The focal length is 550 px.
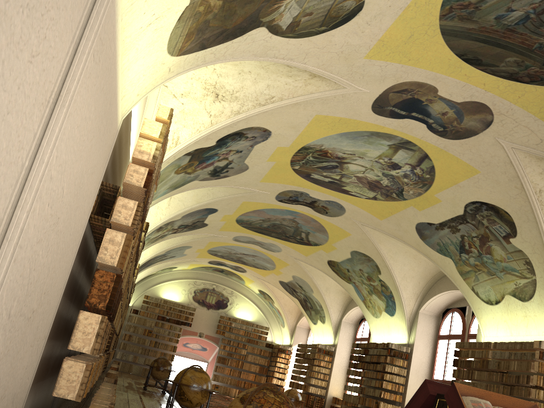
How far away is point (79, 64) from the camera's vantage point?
13.0ft

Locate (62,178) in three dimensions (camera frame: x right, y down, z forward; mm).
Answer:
(-1698, -208, 4494)

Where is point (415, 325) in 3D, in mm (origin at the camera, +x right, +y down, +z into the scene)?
(5487, 4643, 20892)

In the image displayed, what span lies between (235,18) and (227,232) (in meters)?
18.0

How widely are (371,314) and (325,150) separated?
11541 mm

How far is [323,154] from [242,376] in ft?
79.5

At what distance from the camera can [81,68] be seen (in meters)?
3.98

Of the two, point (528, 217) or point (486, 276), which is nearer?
point (528, 217)

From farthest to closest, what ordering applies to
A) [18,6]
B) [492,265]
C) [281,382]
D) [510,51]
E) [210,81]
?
[281,382] > [492,265] > [210,81] > [510,51] > [18,6]

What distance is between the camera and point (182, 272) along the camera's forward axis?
1445 inches

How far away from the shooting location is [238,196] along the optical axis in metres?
18.7

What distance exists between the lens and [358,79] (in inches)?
420

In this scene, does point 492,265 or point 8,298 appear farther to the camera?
point 492,265

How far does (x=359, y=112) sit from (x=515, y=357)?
745cm

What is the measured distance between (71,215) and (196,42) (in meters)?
3.07

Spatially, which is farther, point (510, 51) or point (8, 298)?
point (510, 51)

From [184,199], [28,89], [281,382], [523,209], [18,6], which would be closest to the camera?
[18,6]

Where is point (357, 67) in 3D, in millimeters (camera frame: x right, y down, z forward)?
(1578, -2507, 10180)

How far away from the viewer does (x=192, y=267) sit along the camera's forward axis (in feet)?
117

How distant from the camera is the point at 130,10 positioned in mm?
5083

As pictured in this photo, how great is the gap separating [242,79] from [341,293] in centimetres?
1869

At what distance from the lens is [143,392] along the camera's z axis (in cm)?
2100

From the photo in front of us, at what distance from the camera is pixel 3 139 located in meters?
3.04
